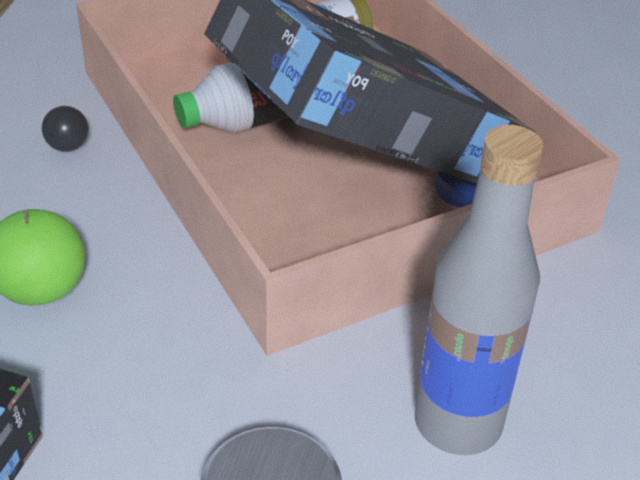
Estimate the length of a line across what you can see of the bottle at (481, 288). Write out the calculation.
Real span ~ 5.8 cm
Edges: (435, 277), (534, 301)
Apparent span = sqrt((534 - 435)**2 + (301 - 277)**2) = 102 px
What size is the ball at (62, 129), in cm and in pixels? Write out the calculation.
Real span ~ 3.9 cm
Edges: (41, 129), (88, 129)
Apparent span = 88 - 41 = 47 px
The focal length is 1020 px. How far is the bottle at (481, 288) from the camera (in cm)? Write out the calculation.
Distance from the camera = focal length * real span / apparent span = 1020 * 5.8 / 102 = 58.0 cm
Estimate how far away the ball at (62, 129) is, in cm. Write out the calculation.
Distance from the camera = focal length * real span / apparent span = 1020 * 3.9 / 47 = 84.6 cm
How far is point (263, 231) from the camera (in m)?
0.810
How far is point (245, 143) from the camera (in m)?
0.895
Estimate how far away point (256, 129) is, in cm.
91.1
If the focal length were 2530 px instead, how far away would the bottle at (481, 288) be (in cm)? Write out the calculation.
Distance from the camera = focal length * real span / apparent span = 2530 * 5.8 / 102 = 143.9 cm
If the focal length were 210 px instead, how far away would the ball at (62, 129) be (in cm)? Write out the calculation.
Distance from the camera = focal length * real span / apparent span = 210 * 3.9 / 47 = 17.4 cm
